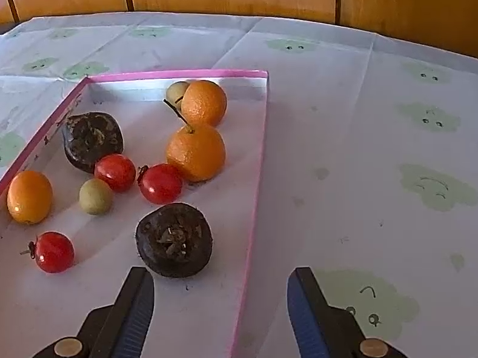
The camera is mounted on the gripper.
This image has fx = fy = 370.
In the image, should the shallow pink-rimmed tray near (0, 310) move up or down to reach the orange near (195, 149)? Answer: up
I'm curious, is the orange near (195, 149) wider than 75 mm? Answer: nope
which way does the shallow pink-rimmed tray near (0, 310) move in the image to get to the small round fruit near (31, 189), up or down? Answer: up
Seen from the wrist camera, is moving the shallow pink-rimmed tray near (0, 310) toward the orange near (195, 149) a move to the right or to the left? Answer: right
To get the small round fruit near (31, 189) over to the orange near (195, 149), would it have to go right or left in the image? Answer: right
